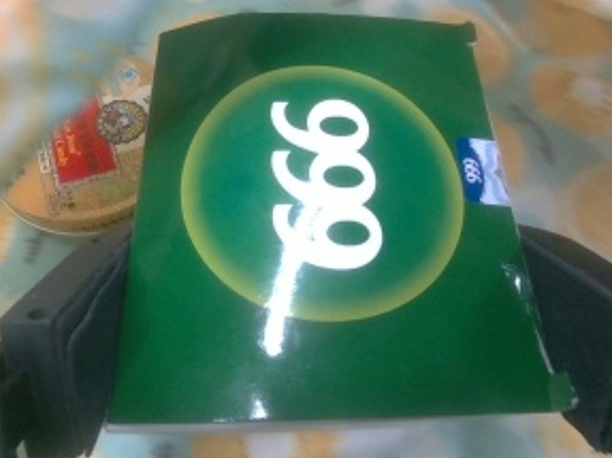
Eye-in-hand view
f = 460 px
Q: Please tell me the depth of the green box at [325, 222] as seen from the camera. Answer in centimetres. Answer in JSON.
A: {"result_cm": 7.5}
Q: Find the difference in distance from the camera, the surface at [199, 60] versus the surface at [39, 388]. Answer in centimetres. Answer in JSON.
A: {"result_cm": 2.7}
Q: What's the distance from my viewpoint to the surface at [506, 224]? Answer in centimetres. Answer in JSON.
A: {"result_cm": 8.0}
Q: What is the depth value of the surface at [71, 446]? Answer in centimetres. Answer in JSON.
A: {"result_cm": 6.3}
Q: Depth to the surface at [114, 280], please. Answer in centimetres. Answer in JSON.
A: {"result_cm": 7.1}
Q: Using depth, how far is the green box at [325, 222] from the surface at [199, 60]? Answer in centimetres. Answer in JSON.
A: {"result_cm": 4.1}
